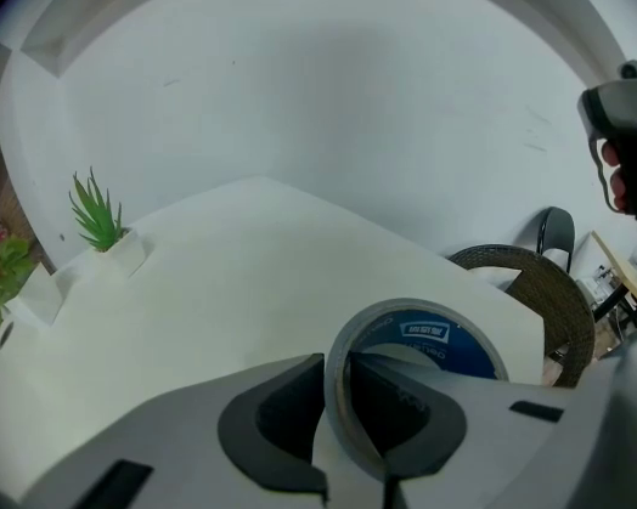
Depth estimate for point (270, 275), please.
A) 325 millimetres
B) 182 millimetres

B

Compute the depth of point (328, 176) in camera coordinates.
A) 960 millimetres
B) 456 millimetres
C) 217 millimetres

B

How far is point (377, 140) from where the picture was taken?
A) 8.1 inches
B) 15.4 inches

B

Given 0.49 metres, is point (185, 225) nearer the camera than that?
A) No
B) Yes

B

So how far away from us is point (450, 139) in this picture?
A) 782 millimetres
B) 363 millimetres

B

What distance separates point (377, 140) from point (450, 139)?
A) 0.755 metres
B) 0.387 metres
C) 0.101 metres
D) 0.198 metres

D

